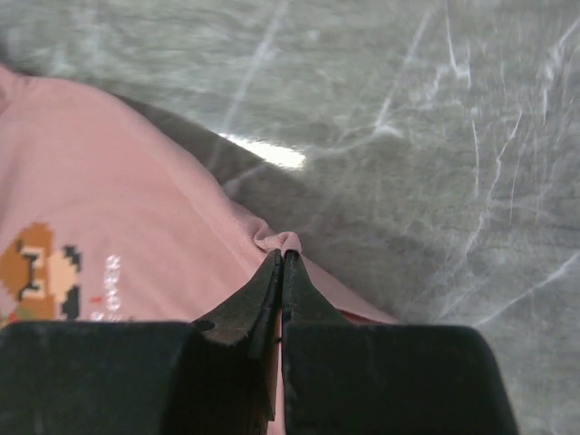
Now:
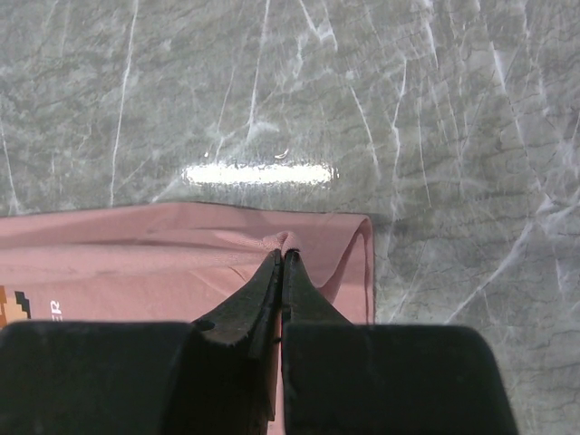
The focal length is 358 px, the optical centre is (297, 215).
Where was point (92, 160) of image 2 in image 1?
[204, 114]
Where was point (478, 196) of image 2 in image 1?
[547, 225]
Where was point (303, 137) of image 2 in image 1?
[421, 148]
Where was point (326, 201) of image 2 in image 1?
[428, 203]
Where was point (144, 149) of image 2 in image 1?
[264, 119]
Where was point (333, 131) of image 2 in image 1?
[449, 150]
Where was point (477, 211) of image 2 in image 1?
[543, 236]
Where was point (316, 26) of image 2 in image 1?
[457, 64]
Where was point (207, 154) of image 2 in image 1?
[328, 139]
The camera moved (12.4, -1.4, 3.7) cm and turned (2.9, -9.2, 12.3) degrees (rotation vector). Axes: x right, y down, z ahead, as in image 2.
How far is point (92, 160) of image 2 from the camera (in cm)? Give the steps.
Match in image 1: (204, 114)
Lens distortion: small
With the camera's turn undone = (204, 114) rotated by (-2.9, 9.2, -12.3) degrees = (247, 151)
Disparity in x = 247 − 92 = 155 px
Pixels from centre = 247 − 297 = -50 px
Depth = (focal length × move right − pixels from centre × move ahead) ÷ disparity = (358 × 12.4 − (-50) × 3.7) ÷ 155 = (4439.2 − (-185)) ÷ 155 = 4624.2 ÷ 155 = 29.8 cm
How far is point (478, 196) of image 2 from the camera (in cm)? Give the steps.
Match in image 1: (547, 225)
Lens distortion: small
With the camera's turn undone = (547, 225) rotated by (-2.9, 9.2, -12.3) degrees = (641, 178)
Disparity in x = 641 − 478 = 163 px
Pixels from centre = 641 − 297 = 344 px
Depth = (focal length × move right − pixels from centre × move ahead) ÷ disparity = (358 × 12.4 − 344 × 3.7) ÷ 163 = (4439.2 − 1272.8) ÷ 163 = 3166.4 ÷ 163 = 19.4 cm
